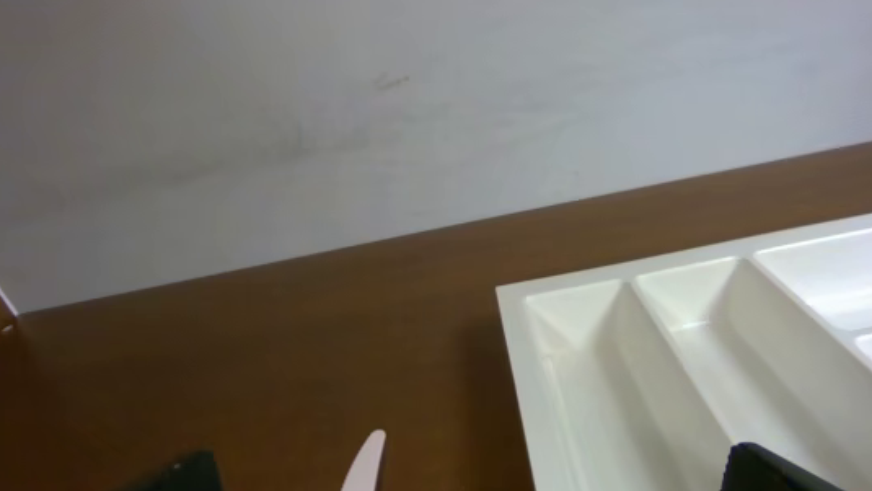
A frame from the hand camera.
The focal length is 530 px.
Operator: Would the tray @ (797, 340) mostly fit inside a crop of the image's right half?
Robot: yes
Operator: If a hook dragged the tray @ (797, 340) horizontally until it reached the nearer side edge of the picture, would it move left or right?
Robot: right
